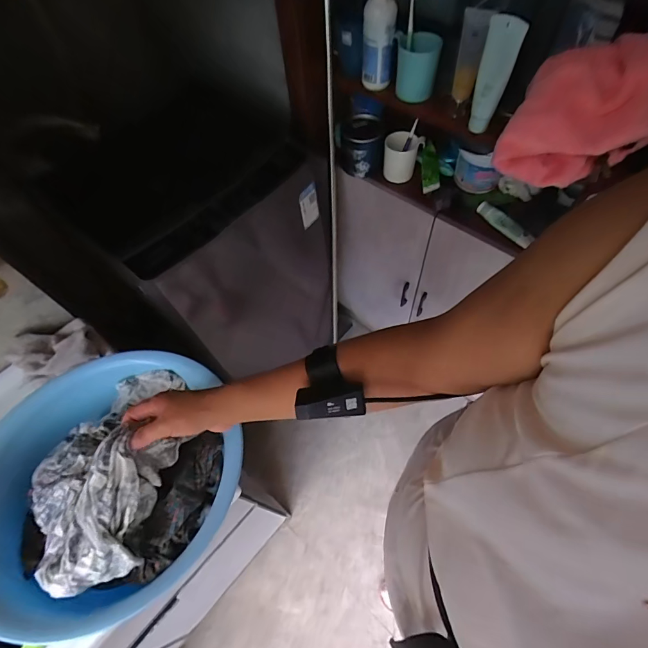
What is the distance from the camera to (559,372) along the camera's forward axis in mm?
221

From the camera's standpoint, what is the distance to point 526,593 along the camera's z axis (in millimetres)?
246

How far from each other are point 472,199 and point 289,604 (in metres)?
1.297

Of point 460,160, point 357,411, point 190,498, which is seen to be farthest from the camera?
point 460,160

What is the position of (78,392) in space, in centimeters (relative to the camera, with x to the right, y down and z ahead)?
(-39.6, 11.1, 60.4)

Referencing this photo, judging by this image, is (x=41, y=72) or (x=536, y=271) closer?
(x=536, y=271)

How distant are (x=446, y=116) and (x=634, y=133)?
0.311 metres

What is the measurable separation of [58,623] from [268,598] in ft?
2.974

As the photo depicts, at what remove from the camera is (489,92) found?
2.179 feet

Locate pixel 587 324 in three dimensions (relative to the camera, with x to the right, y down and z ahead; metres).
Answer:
(0.145, 0.000, 0.203)

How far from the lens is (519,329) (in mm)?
257

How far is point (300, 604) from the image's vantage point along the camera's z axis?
1160 mm

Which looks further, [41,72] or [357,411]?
[41,72]

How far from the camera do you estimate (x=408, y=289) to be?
1.168 meters

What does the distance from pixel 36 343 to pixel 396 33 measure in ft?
2.898

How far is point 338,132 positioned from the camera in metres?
0.914

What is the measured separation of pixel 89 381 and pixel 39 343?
199 millimetres

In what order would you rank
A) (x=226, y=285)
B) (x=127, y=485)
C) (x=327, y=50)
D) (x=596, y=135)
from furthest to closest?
(x=226, y=285) → (x=327, y=50) → (x=596, y=135) → (x=127, y=485)

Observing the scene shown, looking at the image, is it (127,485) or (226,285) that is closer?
(127,485)

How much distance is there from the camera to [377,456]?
1.291 m

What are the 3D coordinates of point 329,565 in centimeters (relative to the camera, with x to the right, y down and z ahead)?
(1.7, 77.9, 120.1)

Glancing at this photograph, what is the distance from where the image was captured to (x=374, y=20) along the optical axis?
689 mm

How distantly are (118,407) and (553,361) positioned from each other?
64.6 centimetres
